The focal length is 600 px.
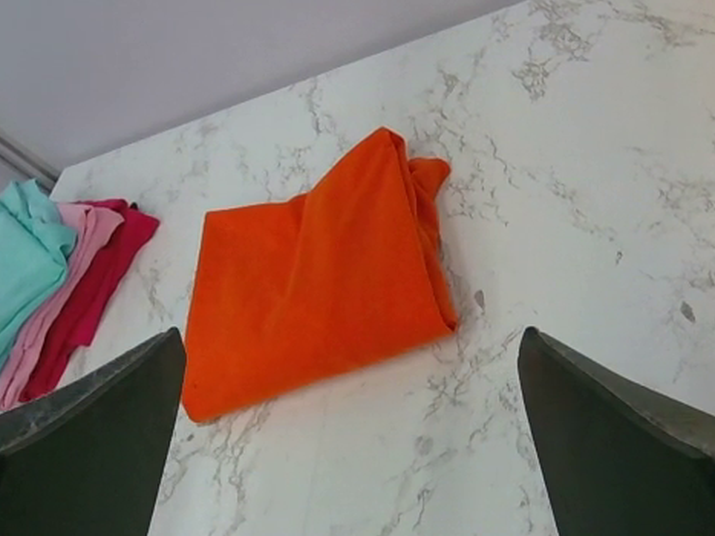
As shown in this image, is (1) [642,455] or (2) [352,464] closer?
(1) [642,455]

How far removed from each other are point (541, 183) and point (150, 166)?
0.532m

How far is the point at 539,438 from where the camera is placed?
0.136 m

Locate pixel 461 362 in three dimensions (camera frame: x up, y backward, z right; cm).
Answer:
(-6.2, -39.7, 6.9)

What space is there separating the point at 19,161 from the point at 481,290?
2.615 ft

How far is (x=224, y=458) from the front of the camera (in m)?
0.457

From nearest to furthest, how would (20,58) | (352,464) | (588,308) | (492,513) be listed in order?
(492,513)
(588,308)
(352,464)
(20,58)

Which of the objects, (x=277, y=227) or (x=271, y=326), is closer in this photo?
(x=271, y=326)

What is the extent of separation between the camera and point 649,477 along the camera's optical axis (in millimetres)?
85

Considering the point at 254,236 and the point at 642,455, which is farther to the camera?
the point at 254,236

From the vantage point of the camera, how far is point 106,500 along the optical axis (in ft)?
0.342

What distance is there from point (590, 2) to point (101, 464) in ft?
1.800

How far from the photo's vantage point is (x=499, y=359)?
383mm

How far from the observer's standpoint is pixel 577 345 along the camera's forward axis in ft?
1.188

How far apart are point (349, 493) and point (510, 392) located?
0.123 metres

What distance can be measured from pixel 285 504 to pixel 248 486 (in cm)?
3.9

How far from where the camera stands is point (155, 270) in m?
0.642

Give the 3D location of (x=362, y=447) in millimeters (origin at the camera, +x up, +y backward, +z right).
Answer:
(-120, -401, 3)

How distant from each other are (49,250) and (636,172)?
1.816ft

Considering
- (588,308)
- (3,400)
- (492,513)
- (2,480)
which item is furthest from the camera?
(3,400)

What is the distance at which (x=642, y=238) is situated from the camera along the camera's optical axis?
0.377 m

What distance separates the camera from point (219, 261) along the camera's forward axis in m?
0.523

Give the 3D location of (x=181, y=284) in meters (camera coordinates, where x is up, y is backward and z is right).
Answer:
(-0.016, -0.605, -0.178)
